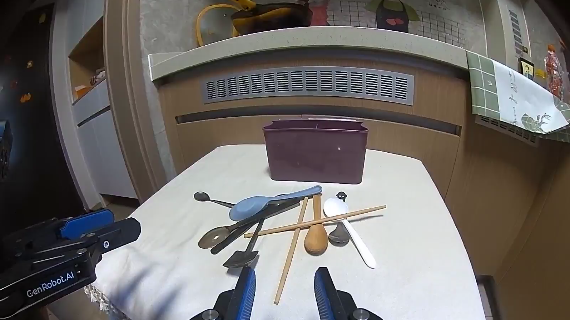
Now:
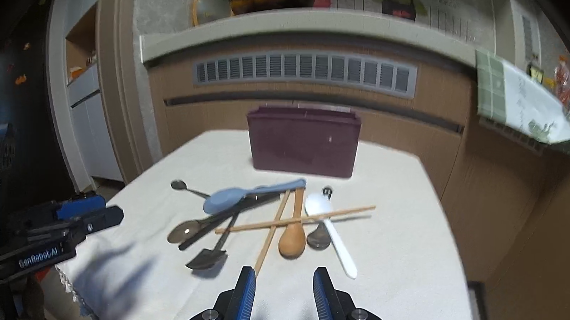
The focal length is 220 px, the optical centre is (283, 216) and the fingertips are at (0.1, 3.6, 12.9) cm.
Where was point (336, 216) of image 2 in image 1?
[352, 216]
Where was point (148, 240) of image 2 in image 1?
[178, 247]
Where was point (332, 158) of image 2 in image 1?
[343, 165]
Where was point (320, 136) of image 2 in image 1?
[331, 146]
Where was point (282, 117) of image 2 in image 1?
[295, 129]
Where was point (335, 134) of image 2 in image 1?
[344, 143]
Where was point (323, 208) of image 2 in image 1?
[340, 210]
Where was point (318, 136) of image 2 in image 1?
[329, 146]
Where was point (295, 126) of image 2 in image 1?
[307, 137]
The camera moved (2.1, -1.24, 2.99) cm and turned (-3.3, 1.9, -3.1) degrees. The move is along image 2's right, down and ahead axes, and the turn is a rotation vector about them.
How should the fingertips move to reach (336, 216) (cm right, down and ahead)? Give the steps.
In image 1: (352, 216)
Lens distortion: small
Without the rotation = (352, 216) rotated by (3.3, -1.9, 3.1) degrees = (344, 207)
Parallax in y = 207 − 216 = -9 px, too small to triangulate
Estimated depth ≈ 27.6 cm
Right of the camera = (x − centre x) × depth ÷ focal length = (336 − 283) × 27.6 ÷ 220 = 6.6 cm
Down from the camera = (y − centre y) × depth ÷ focal length = (216 − 216) × 27.6 ÷ 220 = 0.0 cm
Offset = (right, down, depth) − fingertips = (6.6, 0.0, 27.6) − (0.1, 3.6, 12.9) = (6.5, -3.6, 14.7) cm
Would closing now pinch that exact spot? no
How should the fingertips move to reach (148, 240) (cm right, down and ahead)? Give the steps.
In image 1: (178, 247)
Lens distortion: too large to triangulate
Estimated depth ≈ 25.8 cm
Right of the camera ≈ -18.5 cm
Down from the camera ≈ 3.2 cm
Offset = (right, down, depth) − fingertips = (-18.5, 3.2, 25.8) − (0.1, 3.6, 12.9) = (-18.6, -0.4, 12.9) cm
Would closing now pinch that exact spot? no
